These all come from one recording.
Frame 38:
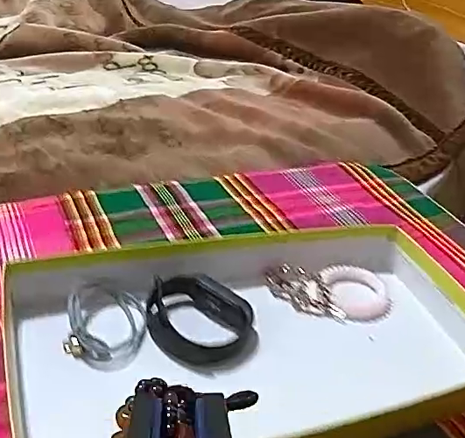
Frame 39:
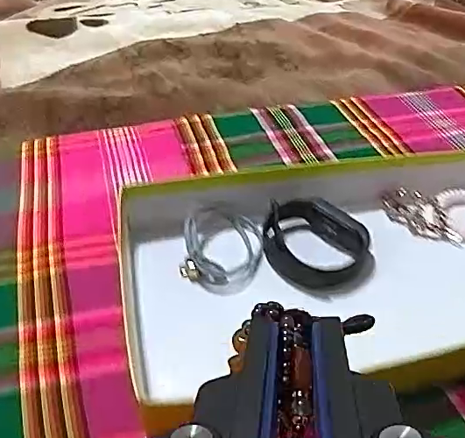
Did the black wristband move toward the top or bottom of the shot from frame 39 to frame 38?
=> bottom
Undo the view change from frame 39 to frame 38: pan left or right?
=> left
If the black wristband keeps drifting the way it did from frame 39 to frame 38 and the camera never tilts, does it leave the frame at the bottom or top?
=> bottom
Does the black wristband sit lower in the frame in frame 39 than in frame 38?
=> no
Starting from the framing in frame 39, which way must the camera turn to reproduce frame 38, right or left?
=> right
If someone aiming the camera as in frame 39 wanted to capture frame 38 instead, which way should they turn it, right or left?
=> right
